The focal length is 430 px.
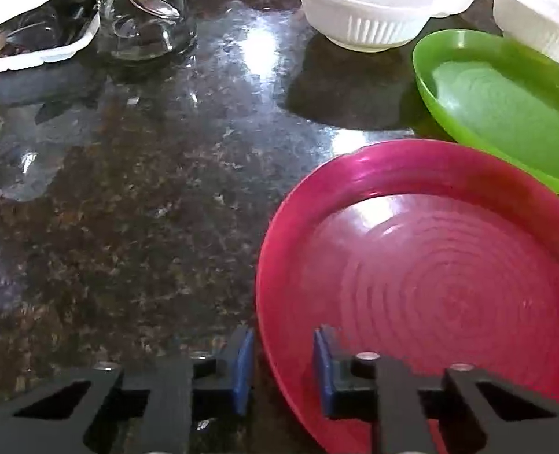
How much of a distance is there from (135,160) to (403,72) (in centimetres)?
20.7

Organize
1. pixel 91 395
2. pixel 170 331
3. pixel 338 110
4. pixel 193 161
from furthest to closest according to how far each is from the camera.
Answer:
pixel 338 110 → pixel 193 161 → pixel 170 331 → pixel 91 395

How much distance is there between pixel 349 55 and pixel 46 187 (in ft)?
0.778

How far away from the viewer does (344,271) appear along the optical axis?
18.4 centimetres

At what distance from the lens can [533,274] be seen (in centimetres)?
18.6

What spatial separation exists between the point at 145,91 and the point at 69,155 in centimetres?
7.2

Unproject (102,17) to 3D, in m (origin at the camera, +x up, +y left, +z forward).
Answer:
(0.159, 0.134, 0.278)

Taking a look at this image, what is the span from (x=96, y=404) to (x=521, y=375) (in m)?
0.165

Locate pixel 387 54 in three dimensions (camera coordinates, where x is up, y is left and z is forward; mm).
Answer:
(141, -87, 322)

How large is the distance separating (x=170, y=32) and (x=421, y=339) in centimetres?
27.5

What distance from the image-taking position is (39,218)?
208mm

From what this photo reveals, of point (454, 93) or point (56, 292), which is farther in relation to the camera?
point (454, 93)

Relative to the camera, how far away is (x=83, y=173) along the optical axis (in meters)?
0.228

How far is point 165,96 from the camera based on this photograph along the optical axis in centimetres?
27.2

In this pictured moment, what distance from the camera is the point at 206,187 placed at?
8.86 inches

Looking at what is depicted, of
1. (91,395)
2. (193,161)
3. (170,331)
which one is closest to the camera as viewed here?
(91,395)

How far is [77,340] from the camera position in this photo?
17.0 centimetres

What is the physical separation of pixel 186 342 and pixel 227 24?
27.6 cm

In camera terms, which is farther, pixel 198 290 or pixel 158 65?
pixel 158 65

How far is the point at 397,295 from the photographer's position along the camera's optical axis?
0.179 metres

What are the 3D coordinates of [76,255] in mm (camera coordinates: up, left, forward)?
(-14, 100, 196)

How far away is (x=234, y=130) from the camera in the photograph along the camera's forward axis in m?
0.254

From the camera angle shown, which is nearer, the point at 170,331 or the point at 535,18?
the point at 170,331
